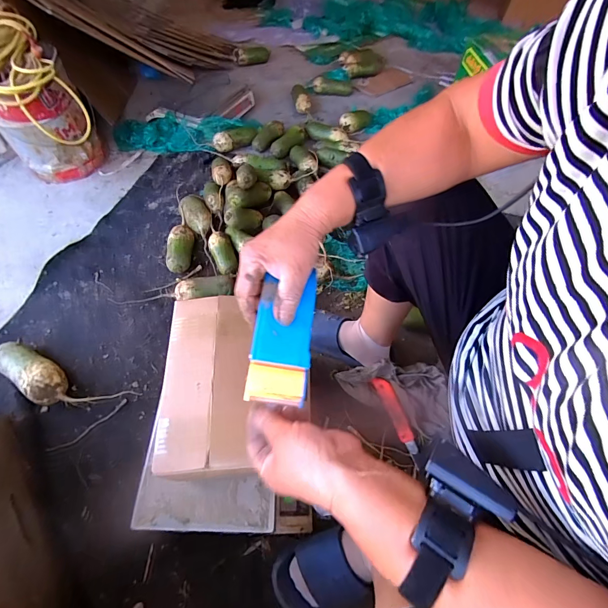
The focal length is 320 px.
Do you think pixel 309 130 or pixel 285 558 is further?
pixel 309 130

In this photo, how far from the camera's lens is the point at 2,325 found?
2.601 ft

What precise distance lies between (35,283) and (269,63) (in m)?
1.30

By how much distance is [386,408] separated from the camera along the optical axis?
2.386 ft

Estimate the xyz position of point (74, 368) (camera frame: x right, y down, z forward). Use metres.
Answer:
(-0.544, 0.149, 0.754)

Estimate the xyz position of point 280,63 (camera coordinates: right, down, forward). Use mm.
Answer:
(-108, -1095, 1401)

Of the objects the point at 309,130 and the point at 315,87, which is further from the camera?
the point at 315,87

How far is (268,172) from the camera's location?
1.01 metres

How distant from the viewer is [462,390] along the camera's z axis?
0.39 m

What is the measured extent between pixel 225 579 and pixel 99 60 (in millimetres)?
1515

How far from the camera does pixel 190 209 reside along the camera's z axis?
0.92 m

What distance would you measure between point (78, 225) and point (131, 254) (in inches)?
8.86

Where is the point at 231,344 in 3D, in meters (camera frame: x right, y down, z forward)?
(-0.110, 0.058, 0.488)

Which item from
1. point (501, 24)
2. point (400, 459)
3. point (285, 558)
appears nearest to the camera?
point (285, 558)

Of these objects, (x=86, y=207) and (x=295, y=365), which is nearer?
(x=295, y=365)

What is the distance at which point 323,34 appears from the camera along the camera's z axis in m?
1.42

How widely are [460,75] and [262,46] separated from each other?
0.86 meters

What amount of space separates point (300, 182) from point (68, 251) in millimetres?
710

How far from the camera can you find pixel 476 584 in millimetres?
233

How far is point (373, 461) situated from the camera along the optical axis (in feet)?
0.99

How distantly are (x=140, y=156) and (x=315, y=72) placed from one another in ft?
2.83

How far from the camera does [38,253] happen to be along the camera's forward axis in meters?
0.90

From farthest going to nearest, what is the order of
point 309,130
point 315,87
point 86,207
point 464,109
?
point 315,87
point 309,130
point 86,207
point 464,109
